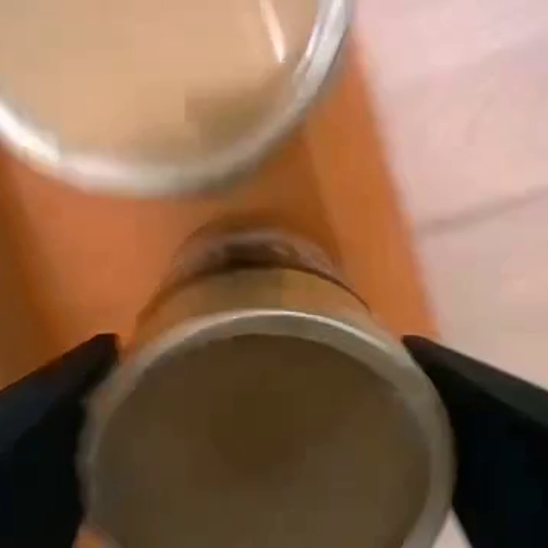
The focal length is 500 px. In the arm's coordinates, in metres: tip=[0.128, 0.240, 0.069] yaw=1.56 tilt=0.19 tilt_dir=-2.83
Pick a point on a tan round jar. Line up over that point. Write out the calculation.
Tan round jar: pixel (262, 434)
Where the gripper would land: (258, 364)
Gap right in the picture ~ 0.000 m
Gap up in the picture ~ 0.000 m
Picture right, in the arm's axes = (cos(yaw), sin(yaw)) = (cos(1.56), sin(1.56)) = (0.011, 1.000)
Picture up, in the arm's axes = (-sin(yaw), cos(yaw)) = (-1.000, 0.011)
Move = gap right * picture right + gap up * picture up = 0.000 * (0.011, 1.000) + 0.000 * (-1.000, 0.011) = (0.000, 0.000) m
New position = tip + move = (0.128, 0.240) + (0.000, 0.000) = (0.128, 0.240) m
Length of the move = sqrt(0.000**2 + 0.000**2) = 0.000 m
Already lined up (within 0.02 m)? 0.000 < 0.02, so yes
